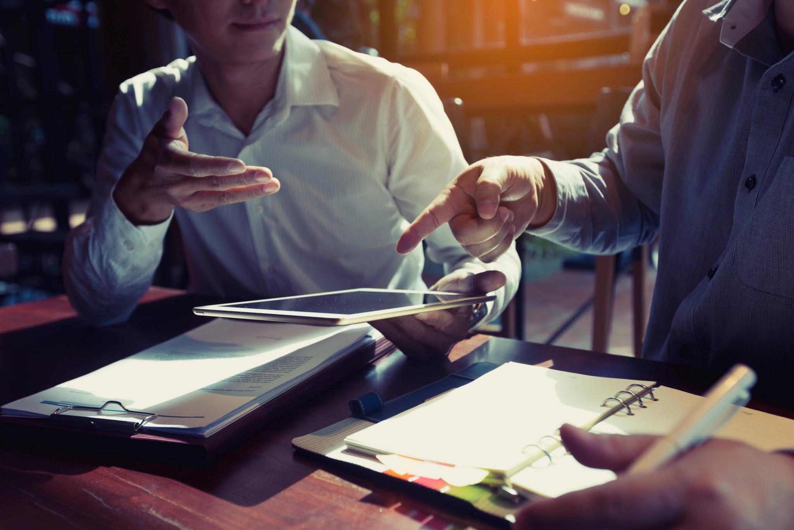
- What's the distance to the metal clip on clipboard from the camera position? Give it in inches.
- about 27.8in
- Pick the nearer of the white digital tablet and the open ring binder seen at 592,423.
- the open ring binder
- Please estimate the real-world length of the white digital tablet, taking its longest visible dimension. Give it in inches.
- about 10.3in
